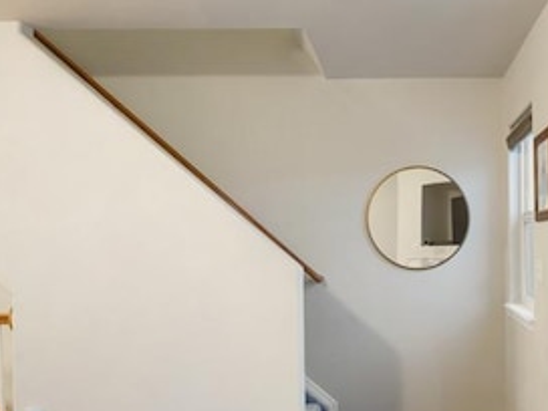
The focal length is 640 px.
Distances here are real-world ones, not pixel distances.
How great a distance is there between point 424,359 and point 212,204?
1.82 meters

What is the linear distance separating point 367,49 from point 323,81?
0.72 m

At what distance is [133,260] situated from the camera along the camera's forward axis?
11.0 feet

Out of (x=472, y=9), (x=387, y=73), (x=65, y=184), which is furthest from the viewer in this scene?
(x=387, y=73)

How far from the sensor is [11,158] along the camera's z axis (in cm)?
349

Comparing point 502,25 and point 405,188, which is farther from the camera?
point 405,188

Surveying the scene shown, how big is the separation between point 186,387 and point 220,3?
1.83 metres

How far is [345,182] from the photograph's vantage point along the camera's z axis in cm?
426

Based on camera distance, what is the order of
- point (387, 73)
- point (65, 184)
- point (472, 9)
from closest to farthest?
point (472, 9), point (65, 184), point (387, 73)

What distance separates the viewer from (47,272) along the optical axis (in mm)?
3428

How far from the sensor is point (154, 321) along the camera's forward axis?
131 inches

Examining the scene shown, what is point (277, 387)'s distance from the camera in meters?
3.21

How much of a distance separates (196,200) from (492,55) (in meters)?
1.84

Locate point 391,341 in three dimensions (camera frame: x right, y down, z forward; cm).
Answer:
(78, 91, 416)

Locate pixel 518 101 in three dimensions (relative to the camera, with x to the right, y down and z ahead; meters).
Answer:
(1.40, -0.60, 3.51)

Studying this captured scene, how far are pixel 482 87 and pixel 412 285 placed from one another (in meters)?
1.39

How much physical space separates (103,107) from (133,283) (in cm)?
87

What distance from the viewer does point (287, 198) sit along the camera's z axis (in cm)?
434

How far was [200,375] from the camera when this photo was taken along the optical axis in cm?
328

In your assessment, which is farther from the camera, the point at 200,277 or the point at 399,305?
the point at 399,305

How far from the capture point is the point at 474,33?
321cm

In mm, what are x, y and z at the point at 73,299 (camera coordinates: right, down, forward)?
(-948, 470, 3402)

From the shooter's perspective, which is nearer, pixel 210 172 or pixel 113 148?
pixel 113 148
